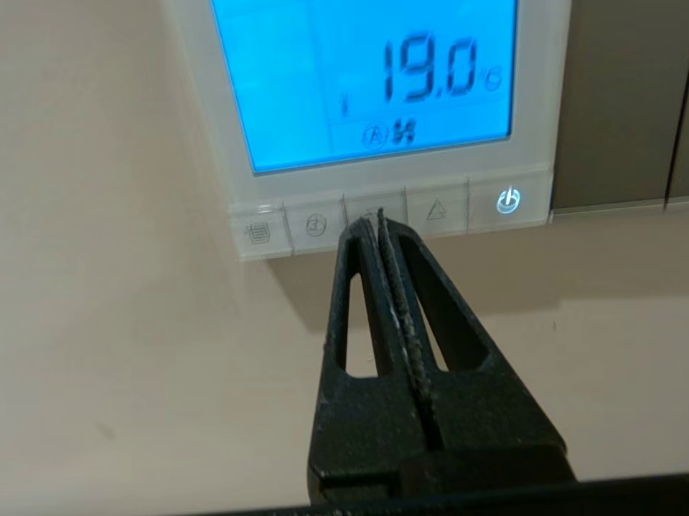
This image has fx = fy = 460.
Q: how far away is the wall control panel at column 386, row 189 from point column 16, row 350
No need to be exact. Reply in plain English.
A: Measured point to point, point column 16, row 350 and the wall control panel at column 386, row 189 are 151 mm apart.
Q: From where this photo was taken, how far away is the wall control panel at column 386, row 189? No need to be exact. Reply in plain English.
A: The distance from the camera to the wall control panel at column 386, row 189 is 116 mm.
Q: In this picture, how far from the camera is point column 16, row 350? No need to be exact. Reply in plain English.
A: From where the picture was taken, point column 16, row 350 is about 165 mm away.
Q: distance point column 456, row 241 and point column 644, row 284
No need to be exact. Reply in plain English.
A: The real-world distance between point column 456, row 241 and point column 644, row 284 is approximately 64 mm.
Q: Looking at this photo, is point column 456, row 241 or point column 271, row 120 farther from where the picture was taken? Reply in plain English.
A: Comparing point column 456, row 241 with point column 271, row 120, the object at greater depth is point column 456, row 241.
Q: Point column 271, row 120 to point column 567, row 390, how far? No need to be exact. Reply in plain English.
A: A straight line from point column 271, row 120 to point column 567, row 390 would be 147 mm long.
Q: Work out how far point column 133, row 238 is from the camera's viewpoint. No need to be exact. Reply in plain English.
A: The range from the camera to point column 133, row 238 is 142 mm.
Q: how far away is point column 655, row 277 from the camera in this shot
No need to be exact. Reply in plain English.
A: The camera is separated from point column 655, row 277 by 152 mm.
